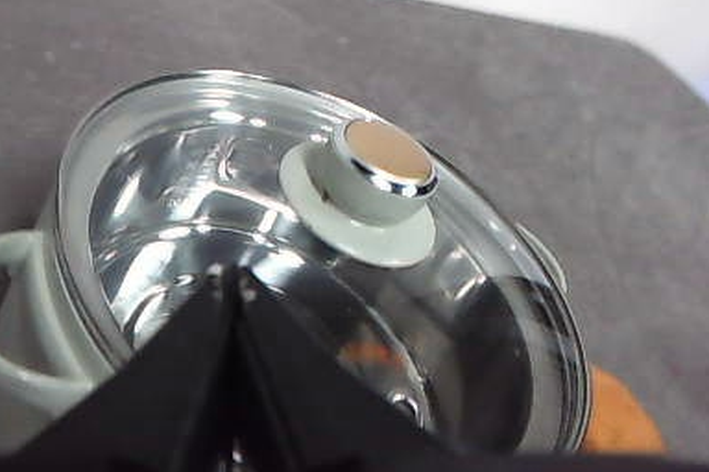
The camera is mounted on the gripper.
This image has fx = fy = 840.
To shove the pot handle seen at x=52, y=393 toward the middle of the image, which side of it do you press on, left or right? left
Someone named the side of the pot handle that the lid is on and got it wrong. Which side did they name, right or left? left
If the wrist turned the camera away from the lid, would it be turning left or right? right
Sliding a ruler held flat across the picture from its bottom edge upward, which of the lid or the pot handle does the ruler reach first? the pot handle
